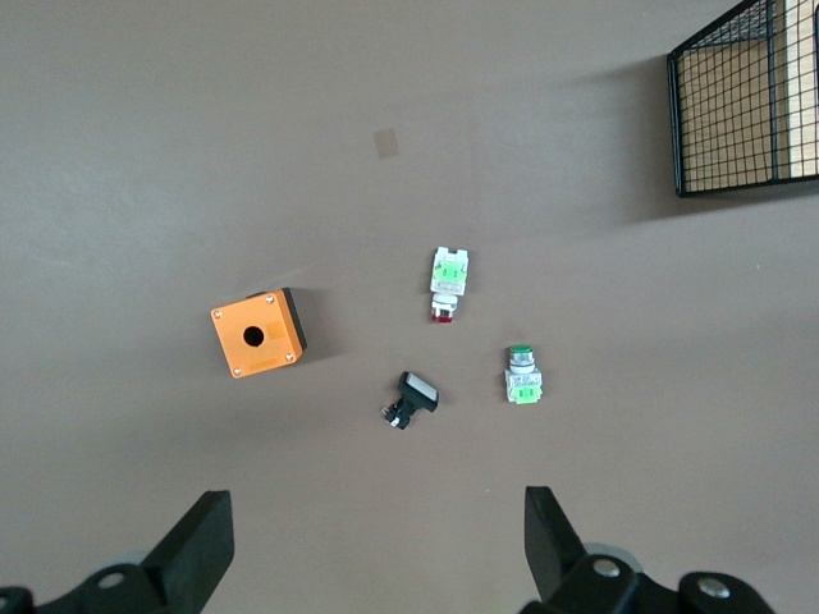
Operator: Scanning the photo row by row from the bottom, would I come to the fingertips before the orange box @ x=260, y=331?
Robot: yes
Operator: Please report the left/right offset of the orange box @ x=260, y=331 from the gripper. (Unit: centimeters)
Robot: 15.3 cm to the left
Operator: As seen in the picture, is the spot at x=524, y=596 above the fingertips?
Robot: no
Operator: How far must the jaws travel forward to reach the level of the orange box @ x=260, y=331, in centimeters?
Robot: 36.3 cm
